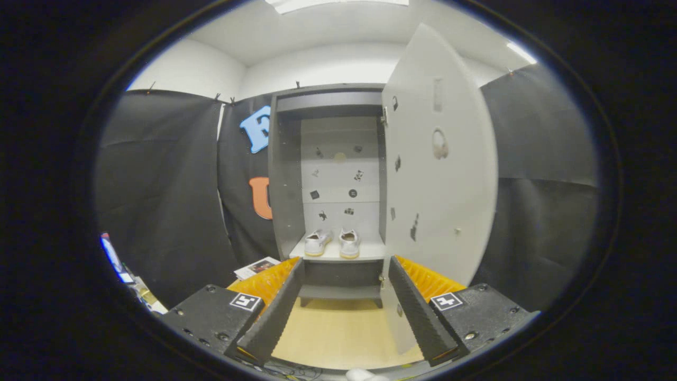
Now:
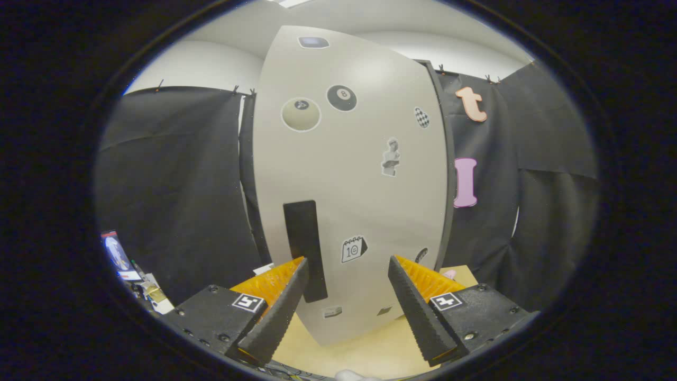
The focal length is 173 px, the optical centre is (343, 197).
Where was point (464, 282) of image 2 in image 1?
hidden
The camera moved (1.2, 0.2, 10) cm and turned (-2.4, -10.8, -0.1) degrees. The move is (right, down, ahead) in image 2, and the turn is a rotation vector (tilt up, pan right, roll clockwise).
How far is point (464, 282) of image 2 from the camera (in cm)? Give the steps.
Same point in image 1: hidden, so can't triangulate
Depth by eye ≈ 66.3 cm
